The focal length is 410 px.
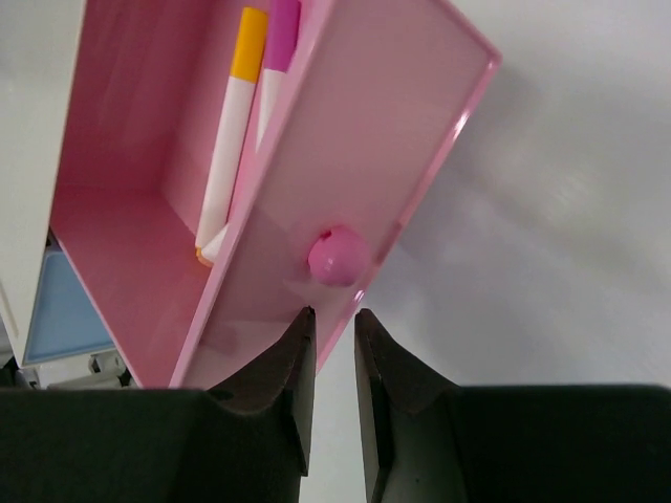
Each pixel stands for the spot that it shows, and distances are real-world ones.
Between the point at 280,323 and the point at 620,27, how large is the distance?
0.186 metres

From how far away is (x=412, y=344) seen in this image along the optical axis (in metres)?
0.245

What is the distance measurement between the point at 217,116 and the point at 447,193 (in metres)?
0.129

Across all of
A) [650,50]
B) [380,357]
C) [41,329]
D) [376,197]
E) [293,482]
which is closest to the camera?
[293,482]

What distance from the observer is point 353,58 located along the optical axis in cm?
9.3

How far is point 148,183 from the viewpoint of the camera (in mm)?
251

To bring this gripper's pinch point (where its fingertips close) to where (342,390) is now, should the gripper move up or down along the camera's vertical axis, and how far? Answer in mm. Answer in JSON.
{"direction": "down", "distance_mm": 70}

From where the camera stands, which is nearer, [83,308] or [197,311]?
[197,311]

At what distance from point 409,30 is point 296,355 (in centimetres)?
8.2

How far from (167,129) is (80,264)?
9.9 centimetres

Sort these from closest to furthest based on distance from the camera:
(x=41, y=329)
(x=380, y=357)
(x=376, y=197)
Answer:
(x=380, y=357) < (x=376, y=197) < (x=41, y=329)

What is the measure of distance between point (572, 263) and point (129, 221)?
22.4cm

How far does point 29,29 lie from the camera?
179 millimetres

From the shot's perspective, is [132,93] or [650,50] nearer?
[650,50]

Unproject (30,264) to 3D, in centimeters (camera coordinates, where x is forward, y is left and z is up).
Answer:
(19.4, 14.9, -0.4)

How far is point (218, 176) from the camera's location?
20.3 centimetres

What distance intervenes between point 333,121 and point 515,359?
0.163 m

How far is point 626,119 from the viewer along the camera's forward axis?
0.173 meters

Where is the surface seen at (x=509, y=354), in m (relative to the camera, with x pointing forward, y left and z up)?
(0.209, -0.084, -0.050)

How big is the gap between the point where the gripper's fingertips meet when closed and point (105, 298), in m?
0.096

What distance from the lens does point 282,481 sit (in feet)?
0.206

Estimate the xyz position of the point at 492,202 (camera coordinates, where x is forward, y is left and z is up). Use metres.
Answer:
(0.211, -0.076, 0.028)

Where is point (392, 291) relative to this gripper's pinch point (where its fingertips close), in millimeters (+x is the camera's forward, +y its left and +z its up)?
(103, -33, 0)

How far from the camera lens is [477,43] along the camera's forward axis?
114 millimetres

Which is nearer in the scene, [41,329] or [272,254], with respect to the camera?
[272,254]

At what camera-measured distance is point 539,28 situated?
193 millimetres

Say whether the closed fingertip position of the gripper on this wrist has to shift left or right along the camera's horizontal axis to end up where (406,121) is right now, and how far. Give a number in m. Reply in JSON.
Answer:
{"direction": "right", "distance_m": 0.020}
